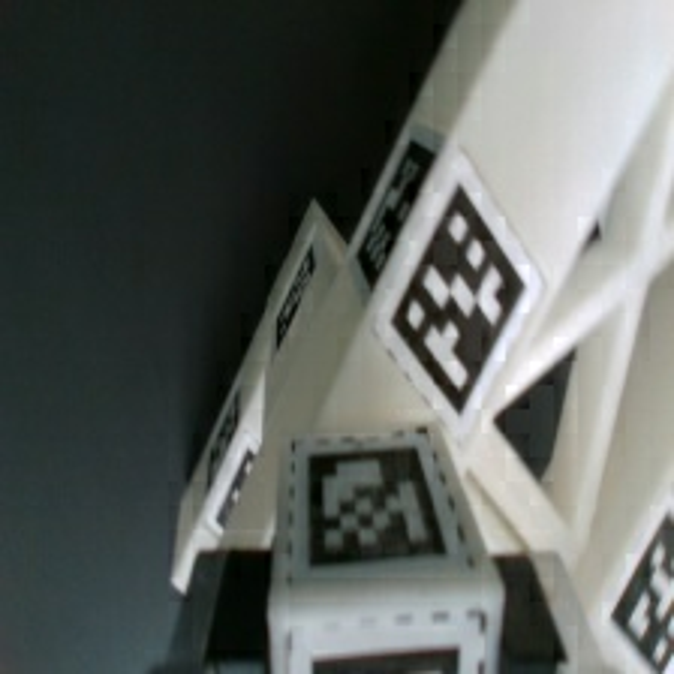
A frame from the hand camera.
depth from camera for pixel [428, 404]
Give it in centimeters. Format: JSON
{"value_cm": 9.6}

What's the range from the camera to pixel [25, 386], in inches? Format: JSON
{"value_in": 7.3}

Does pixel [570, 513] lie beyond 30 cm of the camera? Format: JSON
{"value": false}

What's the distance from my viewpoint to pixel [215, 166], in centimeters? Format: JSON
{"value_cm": 17.9}

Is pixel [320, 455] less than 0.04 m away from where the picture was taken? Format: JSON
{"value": false}

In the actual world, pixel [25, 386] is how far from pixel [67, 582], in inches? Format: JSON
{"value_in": 2.0}

